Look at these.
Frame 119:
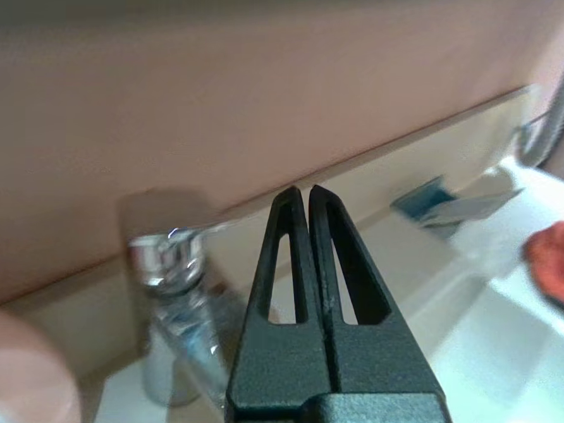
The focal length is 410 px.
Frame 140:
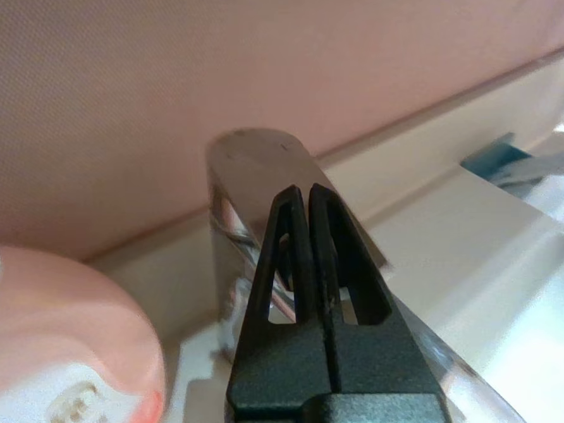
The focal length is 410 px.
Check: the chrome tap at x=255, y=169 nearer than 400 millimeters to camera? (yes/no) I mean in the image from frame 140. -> Yes.
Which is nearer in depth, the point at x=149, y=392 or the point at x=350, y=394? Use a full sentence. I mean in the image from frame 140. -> Looking at the point at x=149, y=392 and the point at x=350, y=394, the camera sits closer to the point at x=350, y=394.
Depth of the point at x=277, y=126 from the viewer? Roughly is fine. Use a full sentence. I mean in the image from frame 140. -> The photo places the point at x=277, y=126 at a depth of 260 millimeters.
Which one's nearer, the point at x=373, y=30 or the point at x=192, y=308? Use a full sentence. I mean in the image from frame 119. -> From the camera's viewpoint, the closer of the point at x=373, y=30 and the point at x=192, y=308 is the point at x=192, y=308.
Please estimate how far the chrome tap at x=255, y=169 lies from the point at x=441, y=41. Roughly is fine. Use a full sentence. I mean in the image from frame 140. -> The 3D distance between the chrome tap at x=255, y=169 and the point at x=441, y=41 comes to 236 millimeters.
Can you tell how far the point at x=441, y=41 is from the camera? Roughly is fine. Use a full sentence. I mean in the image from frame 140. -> The estimated depth of the point at x=441, y=41 from the camera is 319 millimeters.
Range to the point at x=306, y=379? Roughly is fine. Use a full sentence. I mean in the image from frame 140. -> The point at x=306, y=379 lies at roughly 74 millimeters from the camera.
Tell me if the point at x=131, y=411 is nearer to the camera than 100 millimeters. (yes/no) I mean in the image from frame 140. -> No.
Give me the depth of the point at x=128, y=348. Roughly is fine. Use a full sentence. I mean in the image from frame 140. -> Looking through the camera, the point at x=128, y=348 is about 191 millimeters away.
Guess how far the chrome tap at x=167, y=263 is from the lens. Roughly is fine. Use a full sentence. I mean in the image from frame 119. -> The depth of the chrome tap at x=167, y=263 is 195 millimeters.
